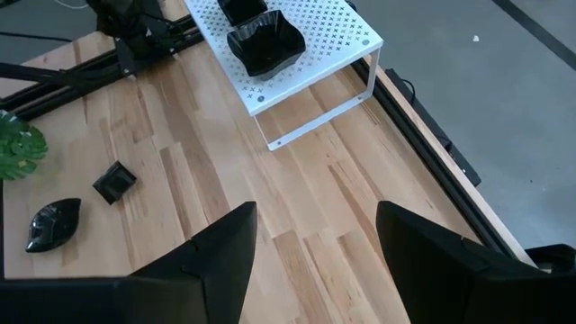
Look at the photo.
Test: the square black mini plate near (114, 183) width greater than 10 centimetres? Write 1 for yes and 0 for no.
0
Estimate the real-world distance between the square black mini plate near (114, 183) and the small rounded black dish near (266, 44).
Roughly 14.5 inches.
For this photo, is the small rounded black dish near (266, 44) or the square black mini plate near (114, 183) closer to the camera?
The small rounded black dish is nearer the lens.
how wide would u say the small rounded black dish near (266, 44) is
My estimate is 3.4 inches.
